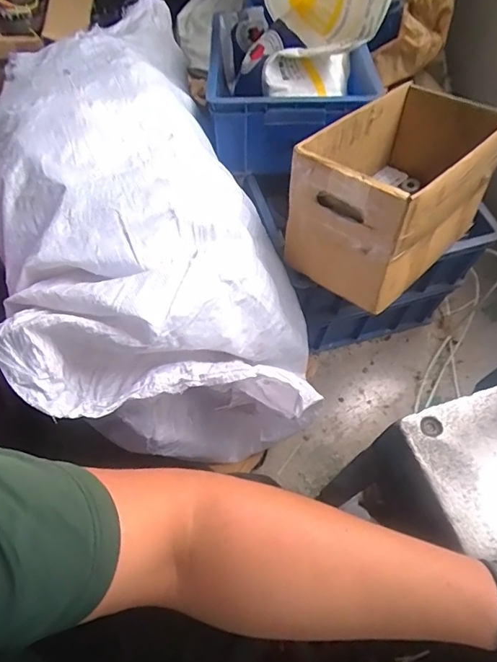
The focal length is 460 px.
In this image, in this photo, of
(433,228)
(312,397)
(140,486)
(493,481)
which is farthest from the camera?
(433,228)

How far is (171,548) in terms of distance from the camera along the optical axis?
0.305 meters

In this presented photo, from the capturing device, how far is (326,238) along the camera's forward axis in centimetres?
68.3

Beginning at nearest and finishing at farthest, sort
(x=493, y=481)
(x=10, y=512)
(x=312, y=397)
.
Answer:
(x=10, y=512) → (x=493, y=481) → (x=312, y=397)

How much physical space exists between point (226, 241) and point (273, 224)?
274mm

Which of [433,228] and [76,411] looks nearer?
[76,411]

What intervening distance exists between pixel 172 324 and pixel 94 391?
13.7cm

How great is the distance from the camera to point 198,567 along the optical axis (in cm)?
31.3

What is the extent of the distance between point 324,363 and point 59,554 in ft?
2.599

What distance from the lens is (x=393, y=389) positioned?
3.213ft

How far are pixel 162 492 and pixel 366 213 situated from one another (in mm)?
448

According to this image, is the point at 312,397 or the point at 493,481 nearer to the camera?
the point at 493,481

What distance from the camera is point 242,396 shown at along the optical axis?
0.650 meters

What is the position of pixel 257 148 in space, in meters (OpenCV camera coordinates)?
(0.015, -0.332, 0.844)

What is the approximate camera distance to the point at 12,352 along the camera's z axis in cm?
50.6

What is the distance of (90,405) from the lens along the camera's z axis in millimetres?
534

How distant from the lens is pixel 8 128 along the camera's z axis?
0.706 meters

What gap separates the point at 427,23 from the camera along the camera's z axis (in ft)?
3.323

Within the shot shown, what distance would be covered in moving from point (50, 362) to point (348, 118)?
551mm

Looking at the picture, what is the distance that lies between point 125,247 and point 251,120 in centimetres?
36.6

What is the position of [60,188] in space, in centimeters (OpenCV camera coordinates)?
(-24.8, -18.8, 60.3)

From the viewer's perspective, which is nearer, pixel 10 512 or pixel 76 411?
pixel 10 512

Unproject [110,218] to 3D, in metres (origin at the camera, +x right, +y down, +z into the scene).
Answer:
(-0.181, -0.147, 0.602)
